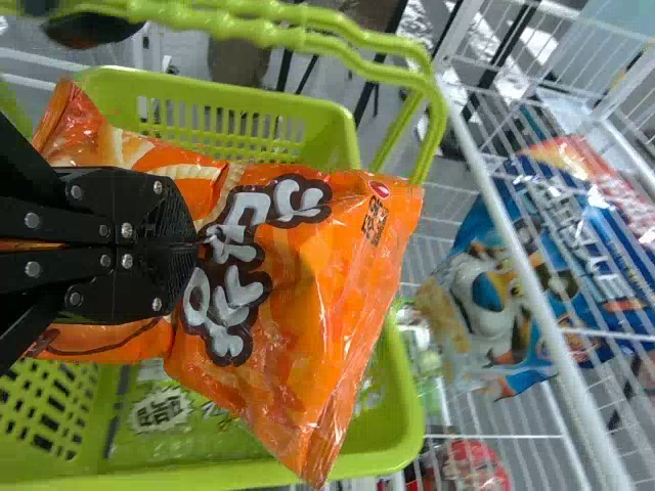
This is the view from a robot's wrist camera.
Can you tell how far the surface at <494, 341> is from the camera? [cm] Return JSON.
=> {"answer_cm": 47.7}
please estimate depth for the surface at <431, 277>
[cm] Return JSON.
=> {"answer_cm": 60.2}
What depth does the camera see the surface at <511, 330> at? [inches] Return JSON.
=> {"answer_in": 18.2}
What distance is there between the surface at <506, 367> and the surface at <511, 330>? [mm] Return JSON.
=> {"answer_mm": 46}
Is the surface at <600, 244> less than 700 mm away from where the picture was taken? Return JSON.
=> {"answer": true}
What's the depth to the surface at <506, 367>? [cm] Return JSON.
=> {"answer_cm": 47.1}
